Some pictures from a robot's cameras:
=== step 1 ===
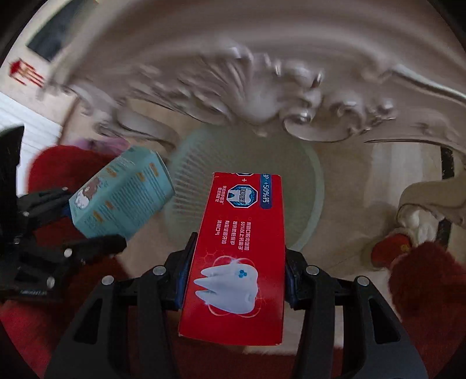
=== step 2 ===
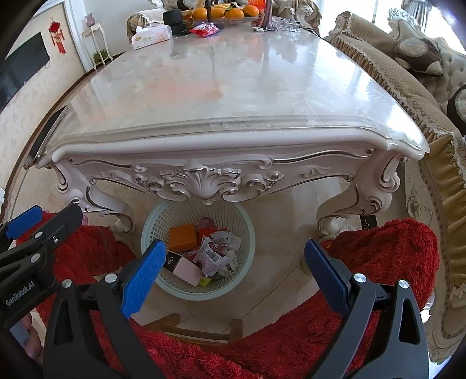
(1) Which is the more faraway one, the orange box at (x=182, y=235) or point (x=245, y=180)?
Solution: orange box at (x=182, y=235)
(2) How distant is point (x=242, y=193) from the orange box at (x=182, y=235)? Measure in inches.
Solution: 8.1
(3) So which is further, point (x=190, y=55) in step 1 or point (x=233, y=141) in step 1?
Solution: point (x=233, y=141) in step 1
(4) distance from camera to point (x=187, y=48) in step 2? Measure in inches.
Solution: 12.5
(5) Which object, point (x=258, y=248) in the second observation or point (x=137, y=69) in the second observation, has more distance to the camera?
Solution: point (x=258, y=248) in the second observation
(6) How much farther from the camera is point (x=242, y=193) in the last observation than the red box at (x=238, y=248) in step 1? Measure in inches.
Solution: 9.3
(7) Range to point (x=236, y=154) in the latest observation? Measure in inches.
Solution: 8.8
